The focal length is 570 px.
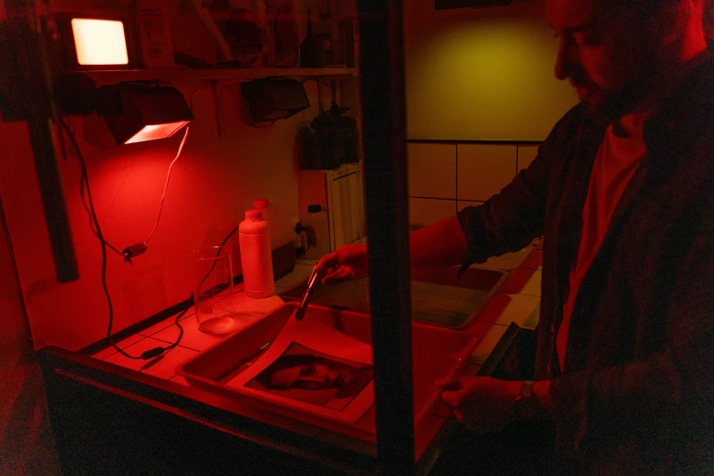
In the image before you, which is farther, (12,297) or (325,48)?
(325,48)

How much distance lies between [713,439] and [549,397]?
0.27 m

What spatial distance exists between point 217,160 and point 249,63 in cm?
29

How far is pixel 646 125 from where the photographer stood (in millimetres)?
851

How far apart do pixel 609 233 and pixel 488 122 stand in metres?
1.17

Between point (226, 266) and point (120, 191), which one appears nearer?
point (120, 191)

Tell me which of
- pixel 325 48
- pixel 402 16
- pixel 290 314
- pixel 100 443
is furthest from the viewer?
pixel 325 48

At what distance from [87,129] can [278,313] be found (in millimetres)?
594

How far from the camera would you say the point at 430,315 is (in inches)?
57.6

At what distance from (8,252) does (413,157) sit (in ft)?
4.58

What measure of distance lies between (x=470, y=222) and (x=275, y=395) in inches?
21.1

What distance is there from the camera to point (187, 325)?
140cm

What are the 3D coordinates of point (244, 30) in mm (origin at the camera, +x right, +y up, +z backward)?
(-284, 525, -1440)

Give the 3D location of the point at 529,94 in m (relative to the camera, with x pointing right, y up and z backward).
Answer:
(0.57, 0.48, -1.90)

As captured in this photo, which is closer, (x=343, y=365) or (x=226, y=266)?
(x=343, y=365)

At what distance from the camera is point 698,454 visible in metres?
0.88

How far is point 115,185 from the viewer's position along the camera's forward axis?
4.22ft

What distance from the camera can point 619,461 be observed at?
0.91 meters

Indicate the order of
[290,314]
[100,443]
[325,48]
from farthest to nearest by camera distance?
[325,48] → [290,314] → [100,443]

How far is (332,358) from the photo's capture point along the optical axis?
1219mm

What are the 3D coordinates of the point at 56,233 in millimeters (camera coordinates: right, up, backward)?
(-584, 8, -1104)

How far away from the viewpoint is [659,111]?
848mm

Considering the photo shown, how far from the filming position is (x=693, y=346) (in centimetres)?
74
